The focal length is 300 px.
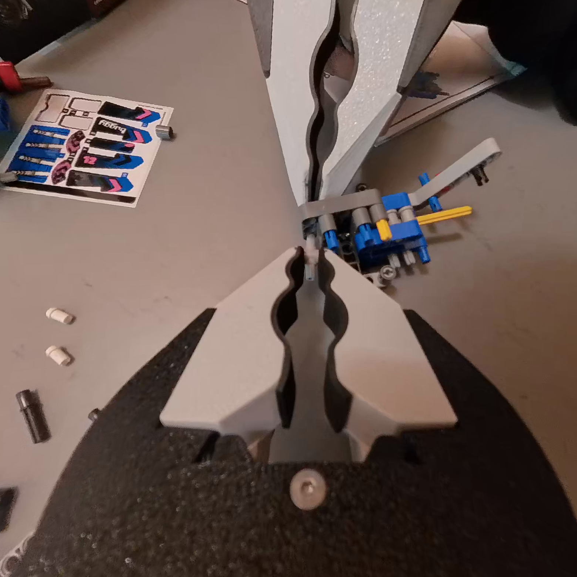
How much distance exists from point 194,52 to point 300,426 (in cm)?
26.1

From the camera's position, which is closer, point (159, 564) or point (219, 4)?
point (159, 564)

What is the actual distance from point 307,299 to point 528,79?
0.25 meters

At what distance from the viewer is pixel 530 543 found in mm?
42

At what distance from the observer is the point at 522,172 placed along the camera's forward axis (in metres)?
0.19

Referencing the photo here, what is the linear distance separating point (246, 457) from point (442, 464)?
38 mm

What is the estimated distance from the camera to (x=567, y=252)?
16.6 centimetres

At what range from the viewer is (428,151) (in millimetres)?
192

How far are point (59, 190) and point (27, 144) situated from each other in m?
0.04

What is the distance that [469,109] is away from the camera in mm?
204

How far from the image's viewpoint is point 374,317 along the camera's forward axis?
3.59 inches

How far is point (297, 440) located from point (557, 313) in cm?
15.7

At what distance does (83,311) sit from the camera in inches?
6.33

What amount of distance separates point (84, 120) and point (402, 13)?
0.639ft

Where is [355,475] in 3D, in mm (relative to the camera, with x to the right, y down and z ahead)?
(12, 32, 51)

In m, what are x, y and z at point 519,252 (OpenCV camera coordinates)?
(0.139, -0.021, 0.167)

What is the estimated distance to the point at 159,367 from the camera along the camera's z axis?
0.08 m

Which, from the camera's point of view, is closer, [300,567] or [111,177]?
[300,567]

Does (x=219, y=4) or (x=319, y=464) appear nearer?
(x=319, y=464)

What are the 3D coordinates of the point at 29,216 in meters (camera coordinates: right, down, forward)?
(-0.143, -0.040, 0.179)

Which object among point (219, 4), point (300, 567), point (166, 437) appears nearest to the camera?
point (300, 567)

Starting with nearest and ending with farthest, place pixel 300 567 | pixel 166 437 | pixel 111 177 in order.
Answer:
pixel 300 567 < pixel 166 437 < pixel 111 177

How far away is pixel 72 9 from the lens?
0.706 ft
